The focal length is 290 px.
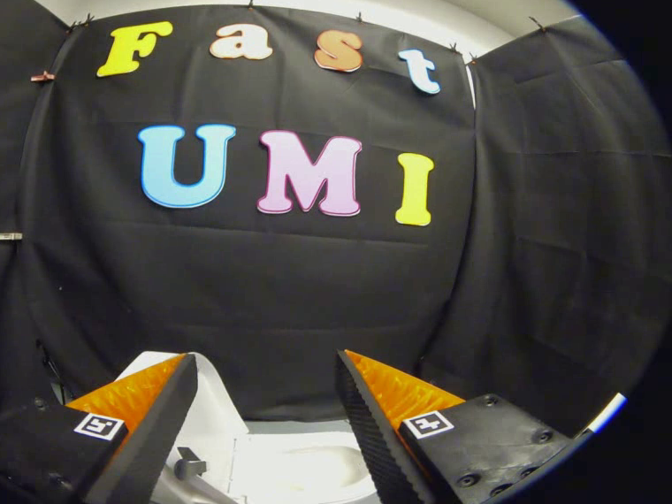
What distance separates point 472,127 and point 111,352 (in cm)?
188.1

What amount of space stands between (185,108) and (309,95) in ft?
1.441

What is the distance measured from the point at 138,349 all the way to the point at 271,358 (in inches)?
19.81

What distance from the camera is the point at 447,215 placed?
1.148 meters

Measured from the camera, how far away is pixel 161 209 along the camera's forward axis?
0.773m

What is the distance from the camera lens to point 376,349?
3.740ft

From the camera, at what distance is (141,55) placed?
2.086 ft

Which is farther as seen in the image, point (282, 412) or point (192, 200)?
point (282, 412)

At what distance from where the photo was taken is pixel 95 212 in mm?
677

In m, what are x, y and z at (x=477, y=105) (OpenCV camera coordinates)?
(0.739, -0.767, 1.104)

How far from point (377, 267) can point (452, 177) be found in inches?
21.59

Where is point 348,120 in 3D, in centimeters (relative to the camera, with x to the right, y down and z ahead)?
(6.9, -53.6, 94.9)

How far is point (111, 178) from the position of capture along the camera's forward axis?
0.694m

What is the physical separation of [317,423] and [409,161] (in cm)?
132.4

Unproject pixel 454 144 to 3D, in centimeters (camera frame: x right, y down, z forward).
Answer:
(54.0, -51.1, 110.8)

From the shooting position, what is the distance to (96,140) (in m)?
0.650

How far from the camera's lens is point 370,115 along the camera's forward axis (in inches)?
38.29

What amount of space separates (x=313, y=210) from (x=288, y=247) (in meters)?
0.160

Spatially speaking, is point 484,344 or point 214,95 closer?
point 214,95

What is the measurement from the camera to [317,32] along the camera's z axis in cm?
84.7
